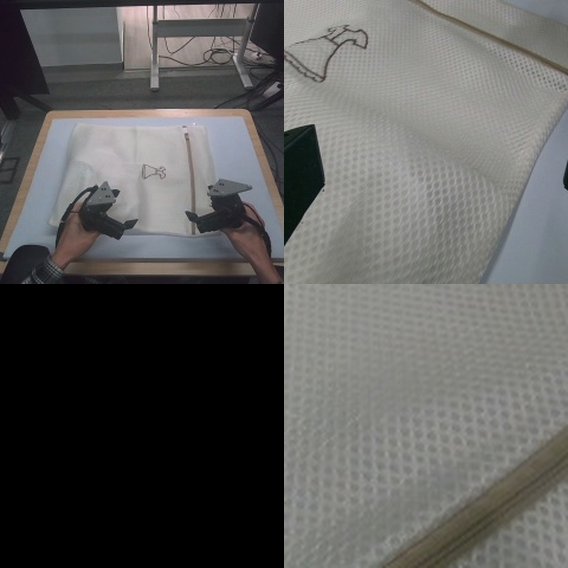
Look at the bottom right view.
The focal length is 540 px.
The picture puts the surface at (384, 505) at a depth of 16 cm.
The surface at (445, 408) sits 17 cm from the camera.
The distance between the lens and the surface at (500, 566) is 15 cm.
Between the surface at (539, 376) and the surface at (374, 561), the one closer to the camera is the surface at (374, 561).
Looking through the camera, the surface at (393, 551) is about 15 cm away.
The camera sees the surface at (374, 477) at a depth of 17 cm.
